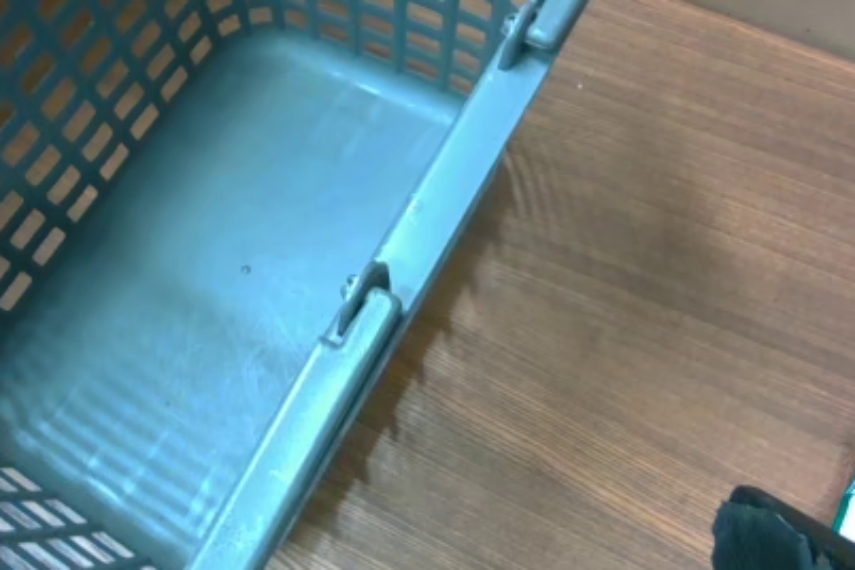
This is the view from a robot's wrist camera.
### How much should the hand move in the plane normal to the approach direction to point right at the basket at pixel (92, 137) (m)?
left 0.174 m; down 0.038 m

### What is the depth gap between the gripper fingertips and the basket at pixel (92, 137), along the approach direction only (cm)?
about 37.5 cm

